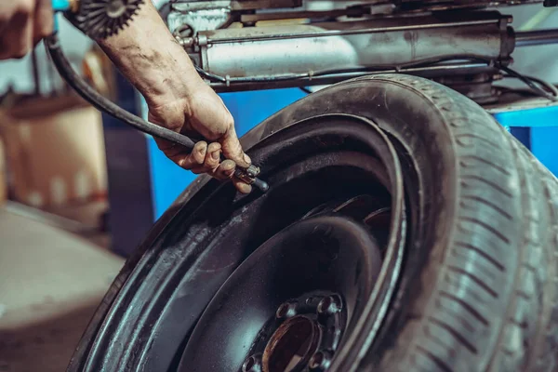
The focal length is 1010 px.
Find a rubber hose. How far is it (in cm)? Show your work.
Location: (106, 102)
Edge pixels: (45, 45), (192, 149)
Apparent size = sqrt((192 - 45)^2 + (149 - 45)^2) = 180 px
True size ≈ 22.0 cm
Depth = focal length * true size / apparent size = 1010 * 22.0 / 180 = 123.4 cm
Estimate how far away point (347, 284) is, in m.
1.252
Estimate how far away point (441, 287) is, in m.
1.063
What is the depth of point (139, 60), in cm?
129.7
